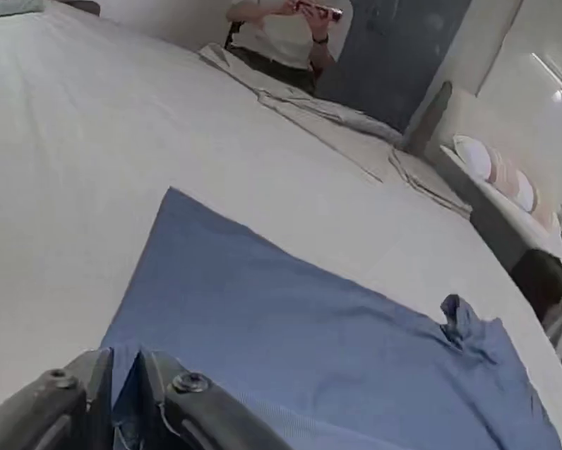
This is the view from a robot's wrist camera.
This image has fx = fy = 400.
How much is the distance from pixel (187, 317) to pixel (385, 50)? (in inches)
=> approx. 116.9 inches
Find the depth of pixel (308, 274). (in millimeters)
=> approx. 476 millimeters
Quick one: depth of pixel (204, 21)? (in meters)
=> approx. 2.470 meters
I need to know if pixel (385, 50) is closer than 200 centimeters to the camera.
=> no
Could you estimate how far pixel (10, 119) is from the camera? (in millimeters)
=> approx. 391 millimeters
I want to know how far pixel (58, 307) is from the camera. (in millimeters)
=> approx. 258 millimeters
